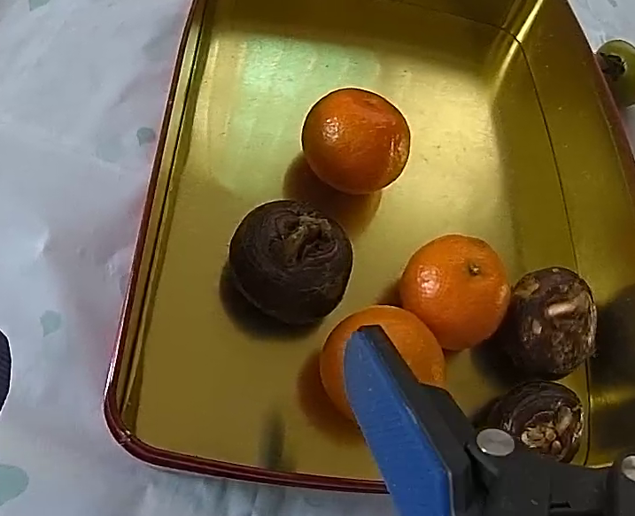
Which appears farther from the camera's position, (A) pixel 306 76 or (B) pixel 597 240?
(A) pixel 306 76

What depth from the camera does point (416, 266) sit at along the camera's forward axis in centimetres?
17.9

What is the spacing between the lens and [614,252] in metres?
0.196

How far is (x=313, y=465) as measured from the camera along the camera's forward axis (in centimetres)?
16.5

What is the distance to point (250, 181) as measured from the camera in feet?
0.660

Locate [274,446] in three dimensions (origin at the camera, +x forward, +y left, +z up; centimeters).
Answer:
(16.4, 1.1, -5.9)

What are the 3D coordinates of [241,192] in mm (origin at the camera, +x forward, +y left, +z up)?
(198, 28, 24)

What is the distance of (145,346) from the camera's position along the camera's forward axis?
166 mm

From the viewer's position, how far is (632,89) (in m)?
0.264

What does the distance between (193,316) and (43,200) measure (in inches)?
2.72

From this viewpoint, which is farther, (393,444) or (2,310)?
(2,310)

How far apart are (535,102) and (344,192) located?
0.137 meters

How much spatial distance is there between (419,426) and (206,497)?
0.092 meters

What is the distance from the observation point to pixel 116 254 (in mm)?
176

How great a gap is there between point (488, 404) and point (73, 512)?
0.143 metres

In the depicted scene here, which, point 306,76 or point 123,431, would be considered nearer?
point 123,431

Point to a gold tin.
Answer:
(180,137)

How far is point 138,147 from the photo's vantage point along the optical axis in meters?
0.196
